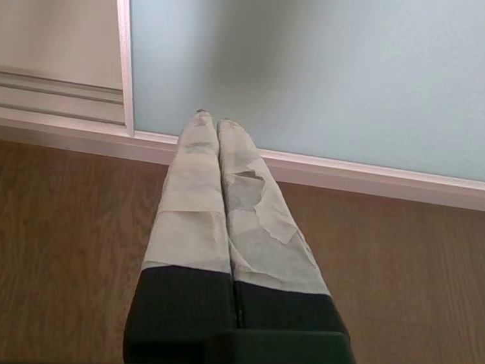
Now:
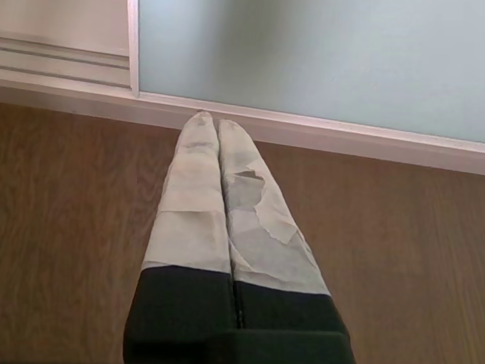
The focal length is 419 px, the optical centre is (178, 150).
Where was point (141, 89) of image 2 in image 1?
[136, 127]
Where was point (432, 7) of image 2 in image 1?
[450, 58]
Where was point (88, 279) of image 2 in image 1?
[81, 332]
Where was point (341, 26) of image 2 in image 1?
[349, 75]
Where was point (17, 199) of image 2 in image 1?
[5, 244]
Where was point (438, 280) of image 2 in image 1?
[450, 330]
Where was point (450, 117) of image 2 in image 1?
[463, 160]
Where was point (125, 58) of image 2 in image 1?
[119, 91]
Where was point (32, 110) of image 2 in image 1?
[23, 146]
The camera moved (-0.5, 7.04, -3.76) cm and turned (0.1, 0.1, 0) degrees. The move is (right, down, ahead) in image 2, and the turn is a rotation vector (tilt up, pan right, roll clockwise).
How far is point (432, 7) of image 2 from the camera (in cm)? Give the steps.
In image 1: (450, 58)
Lens distortion: small
Corrected for the turn = (450, 58) rotated by (-0.1, -0.1, 0) degrees = (449, 59)
Disparity in y = 59 - 7 = 52 px
Pixels from centre = 59 - 150 = -91 px
Depth = (focal length * move down - pixels from centre * move ahead) / disparity = (419 * 7.04 - (-91) * (-3.76)) / 52 = (2949.76 - 342.16) / 52 = 2607.6 / 52 = 50.1 cm
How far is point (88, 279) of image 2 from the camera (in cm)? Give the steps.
In image 1: (81, 332)
Lens distortion: small
Corrected for the turn = (81, 332) rotated by (-0.1, -0.1, 0) degrees = (80, 333)
Disparity in y = 333 - 279 = 54 px
Pixels from centre = 333 - 150 = 183 px
Depth = (focal length * move down - pixels from centre * move ahead) / disparity = (419 * 7.04 - 183 * (-3.76)) / 54 = (2949.76 - (-688.08)) / 54 = 3637.84 / 54 = 67.4 cm
